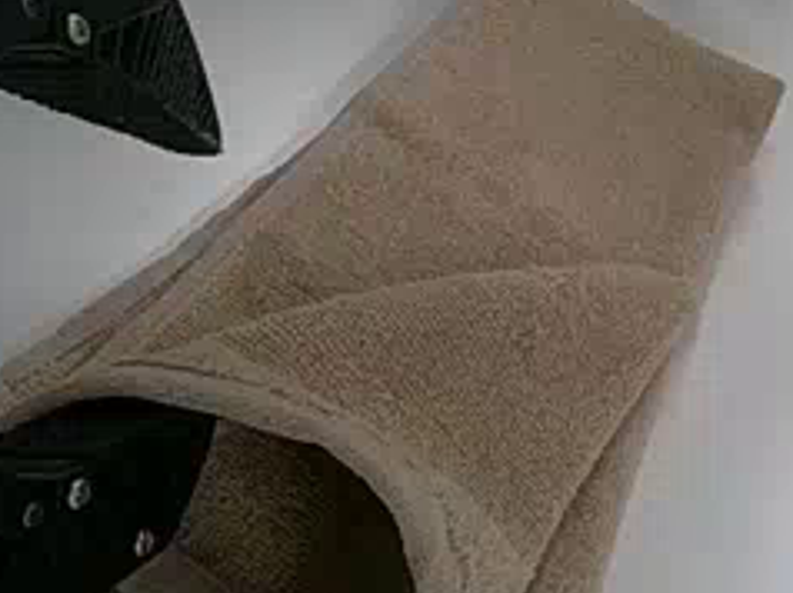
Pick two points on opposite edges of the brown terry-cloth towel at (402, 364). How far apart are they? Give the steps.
Physical span ~ 18.1 cm
Opposite edges: (254, 191), (594, 588)
Span in pixels = sqrt((594 - 254)**2 + (588 - 191)**2) = 523 px
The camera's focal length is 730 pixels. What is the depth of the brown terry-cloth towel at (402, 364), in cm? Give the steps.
Distance = focal length * physical span / span in pixels = 730 * 18.1 / 523 = 25.3 cm
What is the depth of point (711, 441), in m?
0.28
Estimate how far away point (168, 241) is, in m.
0.25
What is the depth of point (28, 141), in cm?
25.1
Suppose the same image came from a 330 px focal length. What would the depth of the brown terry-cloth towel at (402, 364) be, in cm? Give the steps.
Distance = focal length * physical span / span in pixels = 330 * 18.1 / 523 = 11.4 cm
